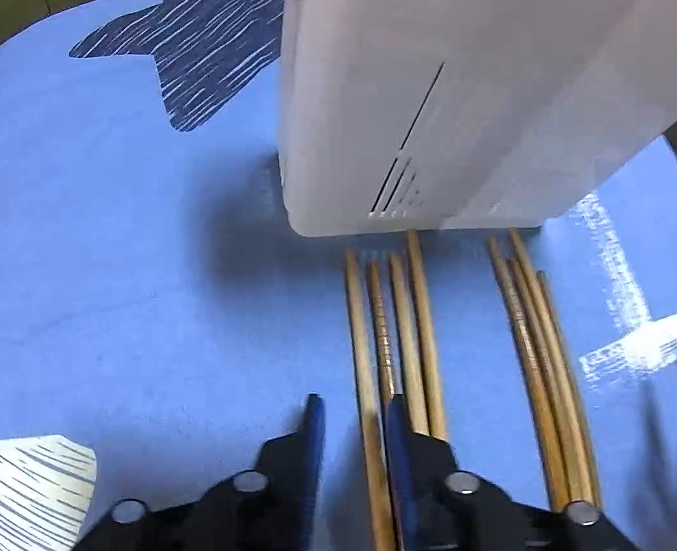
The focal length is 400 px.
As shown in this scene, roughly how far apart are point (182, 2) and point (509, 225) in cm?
27.2

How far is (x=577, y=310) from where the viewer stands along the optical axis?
6.92 inches

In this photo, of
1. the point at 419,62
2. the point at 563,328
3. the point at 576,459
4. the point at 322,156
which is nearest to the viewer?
the point at 419,62

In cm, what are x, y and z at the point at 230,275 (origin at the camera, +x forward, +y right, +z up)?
(15.4, -4.3, 0.0)

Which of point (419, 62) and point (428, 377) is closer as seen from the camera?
point (419, 62)

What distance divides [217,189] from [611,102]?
0.156 metres

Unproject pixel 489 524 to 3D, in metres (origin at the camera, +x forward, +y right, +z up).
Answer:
(0.061, 0.029, -0.047)

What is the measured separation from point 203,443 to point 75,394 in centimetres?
5.7

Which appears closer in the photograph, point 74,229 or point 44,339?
point 44,339

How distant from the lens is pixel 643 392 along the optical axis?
16.5cm

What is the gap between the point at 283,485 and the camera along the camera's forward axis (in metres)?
0.079

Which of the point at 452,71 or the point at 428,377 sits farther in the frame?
the point at 428,377

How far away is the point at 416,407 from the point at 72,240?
16.3 cm

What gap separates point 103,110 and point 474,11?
19.8 centimetres

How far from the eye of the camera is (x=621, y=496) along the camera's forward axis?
140mm

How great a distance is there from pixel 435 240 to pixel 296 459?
119mm

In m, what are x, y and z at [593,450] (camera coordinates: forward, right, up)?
(0.148, 0.122, -0.082)

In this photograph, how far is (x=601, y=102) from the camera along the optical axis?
0.092 metres

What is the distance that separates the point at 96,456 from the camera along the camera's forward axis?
11.8 centimetres

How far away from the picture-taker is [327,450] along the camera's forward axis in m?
0.134

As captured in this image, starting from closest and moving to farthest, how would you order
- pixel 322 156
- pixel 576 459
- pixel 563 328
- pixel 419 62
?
pixel 419 62 → pixel 322 156 → pixel 576 459 → pixel 563 328

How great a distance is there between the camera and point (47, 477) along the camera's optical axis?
0.360 feet

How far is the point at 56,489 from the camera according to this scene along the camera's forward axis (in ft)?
0.356
